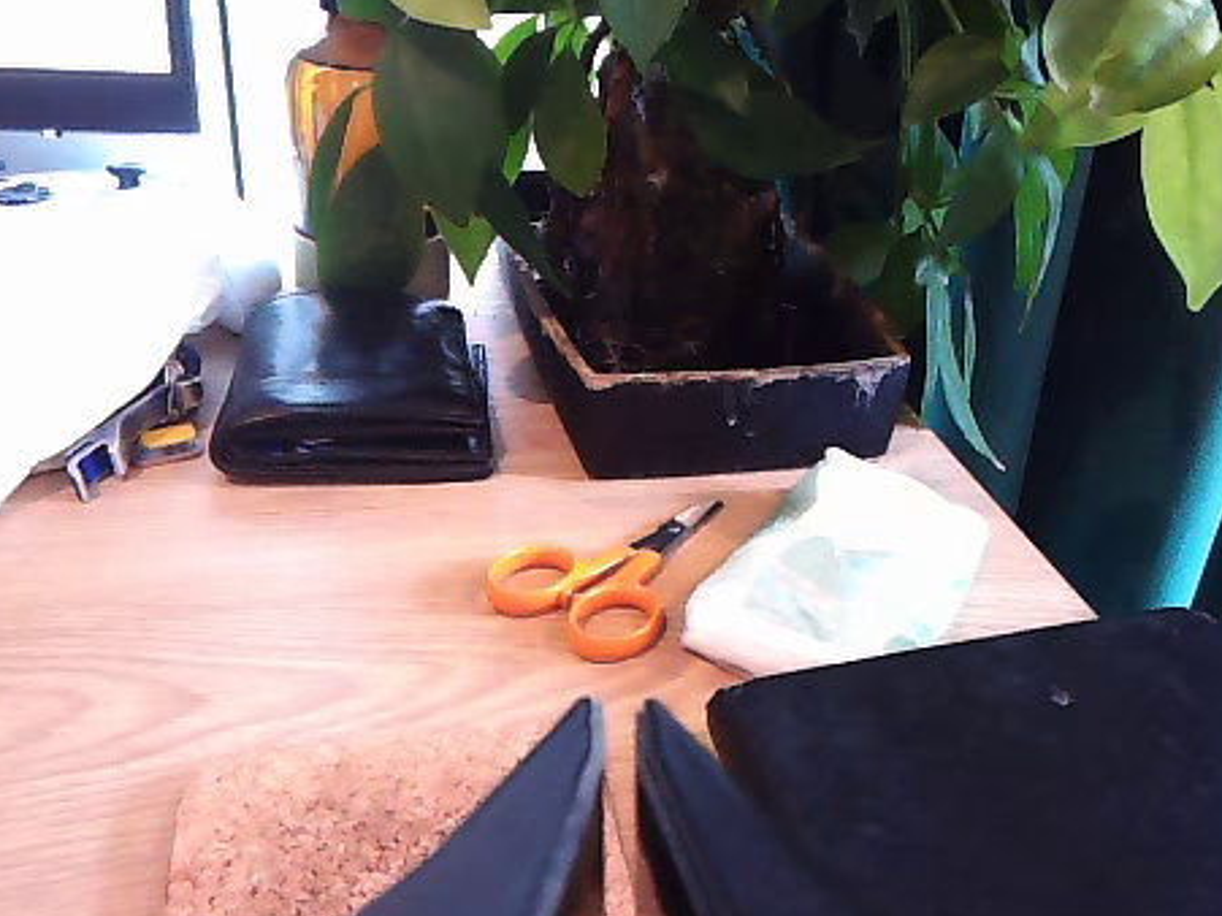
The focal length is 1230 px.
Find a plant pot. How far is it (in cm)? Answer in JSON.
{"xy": [703, 378], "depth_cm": 40.8}
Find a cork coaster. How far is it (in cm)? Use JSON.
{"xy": [334, 865], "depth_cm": 26.8}
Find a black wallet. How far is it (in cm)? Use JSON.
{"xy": [356, 383], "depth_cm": 42.4}
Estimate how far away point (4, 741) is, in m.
0.305
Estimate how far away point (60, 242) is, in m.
0.424
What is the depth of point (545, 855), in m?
0.095
